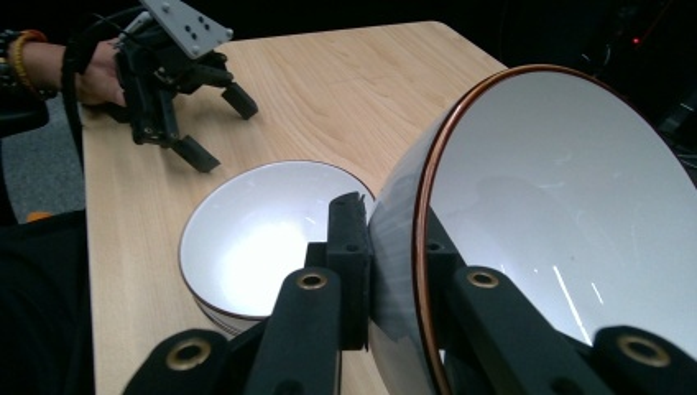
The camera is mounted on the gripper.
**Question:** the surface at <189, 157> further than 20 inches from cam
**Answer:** Nope.

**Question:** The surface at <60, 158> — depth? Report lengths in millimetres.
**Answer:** Approximately 1185 millimetres.

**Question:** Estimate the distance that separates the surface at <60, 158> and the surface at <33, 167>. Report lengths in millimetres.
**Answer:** Approximately 74 millimetres.

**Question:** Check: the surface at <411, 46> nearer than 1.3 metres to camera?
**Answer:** Yep.

